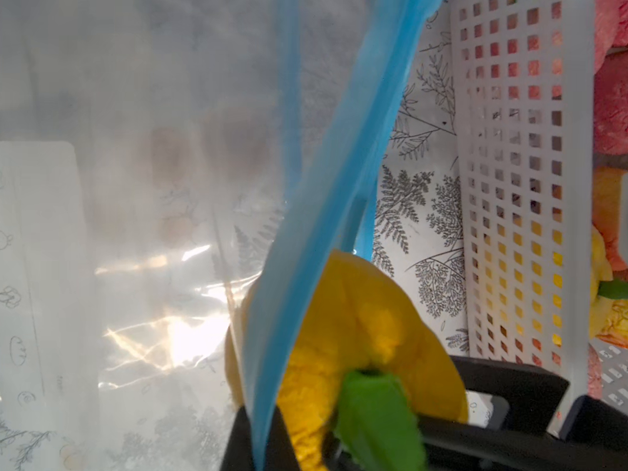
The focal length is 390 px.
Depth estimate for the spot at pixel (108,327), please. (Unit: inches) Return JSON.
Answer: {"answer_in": 8.2}
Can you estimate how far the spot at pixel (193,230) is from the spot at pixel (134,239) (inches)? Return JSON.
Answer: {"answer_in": 1.3}
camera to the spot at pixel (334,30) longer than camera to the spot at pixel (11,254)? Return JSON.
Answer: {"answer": true}
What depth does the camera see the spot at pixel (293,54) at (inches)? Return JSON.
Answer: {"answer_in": 8.5}
